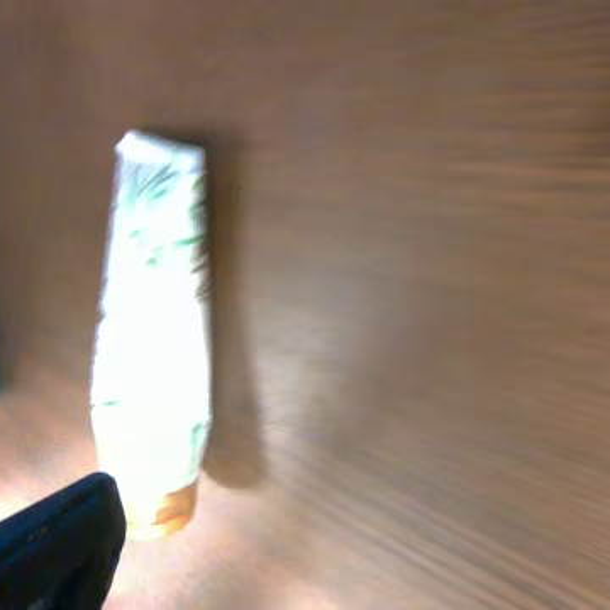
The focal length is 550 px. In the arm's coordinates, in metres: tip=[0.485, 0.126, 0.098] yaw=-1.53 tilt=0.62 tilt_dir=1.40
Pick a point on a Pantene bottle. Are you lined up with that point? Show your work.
Pantene bottle: pixel (153, 348)
Spot straight below the gripper: (581, 329)
Offset right in the picture: about -0.199 m
Offset up in the picture: about -0.043 m
Picture right, in the arm's axes = (cos(yaw), sin(yaw)) = (cos(-1.53), sin(-1.53)) = (0.041, -0.999)
Picture up, in the arm's axes = (-sin(yaw), cos(yaw)) = (0.999, 0.041)
Move = offset right * picture right + offset up * picture up = -0.199 * (0.041, -0.999) + (-0.043) * (0.999, 0.041) = (-0.051, 0.197) m
Goal = tip + move = (0.485, 0.126) + (-0.051, 0.197) = (0.434, 0.323) m
Distance to move = sqrt((-0.051)^2 + 0.197^2) = 0.203 m
Lined up (within 0.02 m)? 0.203 >= 0.02, so no
